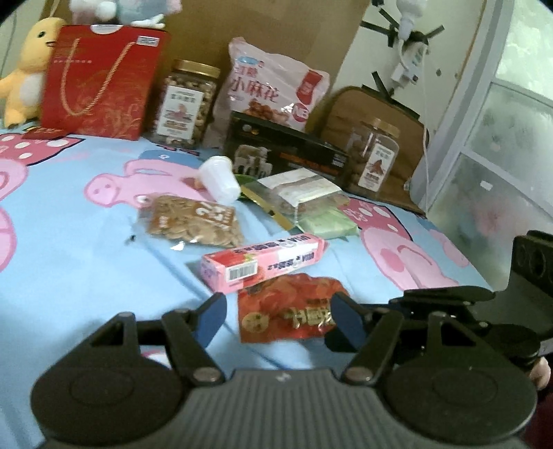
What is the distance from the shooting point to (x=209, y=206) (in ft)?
0.805

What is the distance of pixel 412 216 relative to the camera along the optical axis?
59.8 cm

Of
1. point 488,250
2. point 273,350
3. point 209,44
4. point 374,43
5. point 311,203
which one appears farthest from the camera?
point 488,250

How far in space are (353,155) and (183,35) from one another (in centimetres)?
44.7

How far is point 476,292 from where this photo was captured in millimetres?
178

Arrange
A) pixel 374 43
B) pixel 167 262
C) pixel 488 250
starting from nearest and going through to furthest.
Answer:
pixel 167 262 < pixel 374 43 < pixel 488 250

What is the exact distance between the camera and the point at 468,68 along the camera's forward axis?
53.8 centimetres

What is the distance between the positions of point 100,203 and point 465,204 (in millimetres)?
832

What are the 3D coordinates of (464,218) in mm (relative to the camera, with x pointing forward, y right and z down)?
(627, 535, -54)

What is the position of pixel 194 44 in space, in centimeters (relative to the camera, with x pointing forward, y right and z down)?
(39.1, -18.1, -39.1)

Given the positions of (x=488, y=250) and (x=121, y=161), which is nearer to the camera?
(x=121, y=161)

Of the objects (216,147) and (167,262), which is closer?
(167,262)

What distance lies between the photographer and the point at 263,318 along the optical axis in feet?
0.554

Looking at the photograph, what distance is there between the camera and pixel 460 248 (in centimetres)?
63.4

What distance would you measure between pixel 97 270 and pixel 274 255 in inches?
5.27

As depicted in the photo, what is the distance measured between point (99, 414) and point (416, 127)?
0.832 m

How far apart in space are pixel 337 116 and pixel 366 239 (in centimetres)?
37.2

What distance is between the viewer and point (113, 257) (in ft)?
0.523

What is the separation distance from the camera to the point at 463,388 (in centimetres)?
4.2

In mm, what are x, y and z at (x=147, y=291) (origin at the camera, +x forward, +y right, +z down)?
(153, -91, 36)

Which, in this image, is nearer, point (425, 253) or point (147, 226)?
point (147, 226)

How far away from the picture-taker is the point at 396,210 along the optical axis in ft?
1.867

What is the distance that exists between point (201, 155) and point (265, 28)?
0.318 m
